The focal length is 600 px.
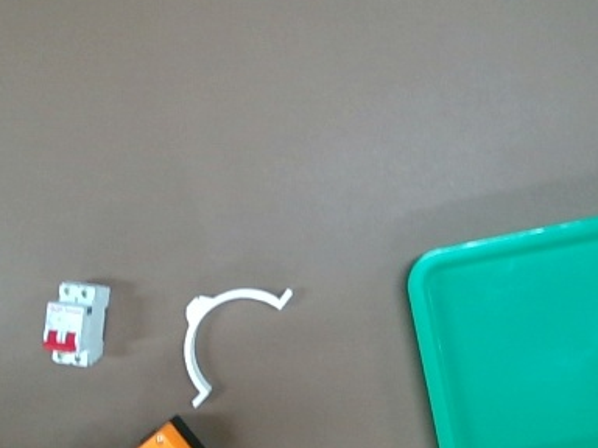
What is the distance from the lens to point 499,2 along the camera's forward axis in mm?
611

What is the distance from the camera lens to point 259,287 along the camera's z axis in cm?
61.6

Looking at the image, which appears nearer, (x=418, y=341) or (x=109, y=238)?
(x=418, y=341)

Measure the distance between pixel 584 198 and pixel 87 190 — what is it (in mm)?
505

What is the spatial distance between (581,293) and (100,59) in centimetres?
54.4

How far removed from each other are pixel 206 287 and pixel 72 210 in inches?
6.42

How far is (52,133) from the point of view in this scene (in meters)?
0.633

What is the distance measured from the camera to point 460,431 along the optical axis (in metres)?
0.597

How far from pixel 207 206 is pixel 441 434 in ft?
1.066

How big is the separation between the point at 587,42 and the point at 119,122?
0.479 m

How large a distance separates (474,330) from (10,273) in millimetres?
486

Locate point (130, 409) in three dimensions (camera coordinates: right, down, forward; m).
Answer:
(-0.177, 0.195, 0.619)

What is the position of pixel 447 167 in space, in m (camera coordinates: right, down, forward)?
(0.149, -0.056, 0.609)

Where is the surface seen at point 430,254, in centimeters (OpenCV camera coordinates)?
(12.7, 3.0, 58.3)

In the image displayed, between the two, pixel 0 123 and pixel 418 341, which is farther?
pixel 0 123

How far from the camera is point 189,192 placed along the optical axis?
24.52 inches

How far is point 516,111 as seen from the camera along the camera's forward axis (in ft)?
1.990

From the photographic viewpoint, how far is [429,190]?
60.9 centimetres

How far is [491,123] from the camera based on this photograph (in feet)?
1.993

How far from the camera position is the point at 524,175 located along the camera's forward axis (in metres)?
0.604
